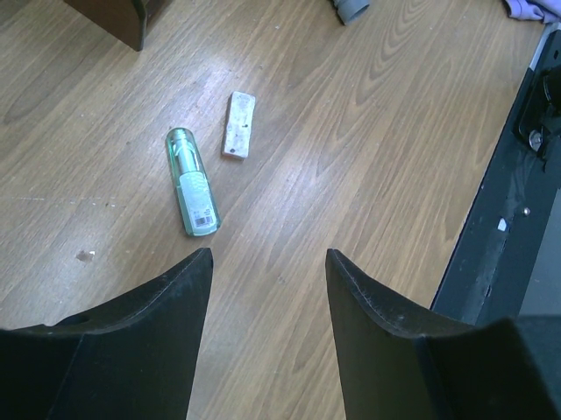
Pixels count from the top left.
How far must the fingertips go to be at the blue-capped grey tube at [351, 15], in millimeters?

About 293 millimeters

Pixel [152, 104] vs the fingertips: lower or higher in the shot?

Higher

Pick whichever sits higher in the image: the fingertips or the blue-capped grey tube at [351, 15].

The blue-capped grey tube at [351, 15]

